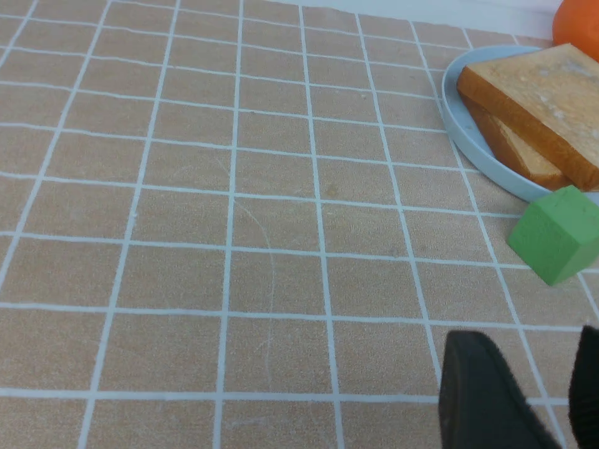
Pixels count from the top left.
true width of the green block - 0.047 m
